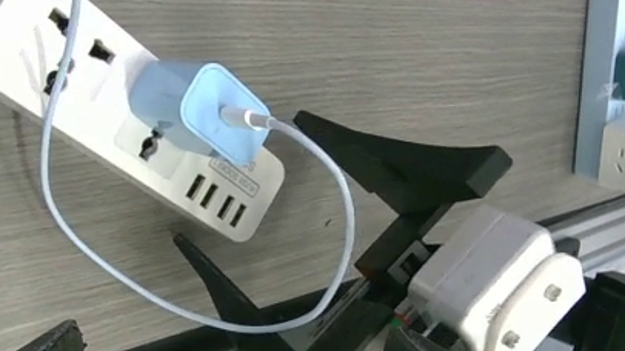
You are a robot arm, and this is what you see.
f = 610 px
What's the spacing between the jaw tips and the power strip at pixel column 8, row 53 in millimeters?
144 mm

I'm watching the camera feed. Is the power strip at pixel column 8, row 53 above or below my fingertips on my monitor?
above

